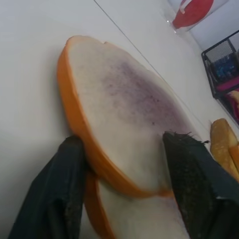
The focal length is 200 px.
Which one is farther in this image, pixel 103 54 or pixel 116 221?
pixel 103 54

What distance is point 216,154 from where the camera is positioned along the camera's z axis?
23.9 centimetres

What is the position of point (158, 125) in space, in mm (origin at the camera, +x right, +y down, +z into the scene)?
(25, 4, 127)

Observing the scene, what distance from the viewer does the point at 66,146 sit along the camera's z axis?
8.3 cm

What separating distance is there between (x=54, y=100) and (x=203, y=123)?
24.9 centimetres

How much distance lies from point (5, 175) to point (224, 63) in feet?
1.705

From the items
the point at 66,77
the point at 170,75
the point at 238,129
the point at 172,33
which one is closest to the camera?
the point at 66,77

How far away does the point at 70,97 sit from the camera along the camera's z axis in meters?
0.094

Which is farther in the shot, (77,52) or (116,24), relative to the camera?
(116,24)

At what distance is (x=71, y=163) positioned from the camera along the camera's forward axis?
7.3 cm

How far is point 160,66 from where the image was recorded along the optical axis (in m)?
0.263

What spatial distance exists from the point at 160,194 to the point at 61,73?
0.079 m

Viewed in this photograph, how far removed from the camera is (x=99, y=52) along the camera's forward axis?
0.126 meters

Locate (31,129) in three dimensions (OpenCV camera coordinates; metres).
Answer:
(-0.039, 0.005, 0.085)

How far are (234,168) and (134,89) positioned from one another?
0.574ft

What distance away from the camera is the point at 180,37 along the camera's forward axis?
1.485ft

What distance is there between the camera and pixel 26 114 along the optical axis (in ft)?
0.283
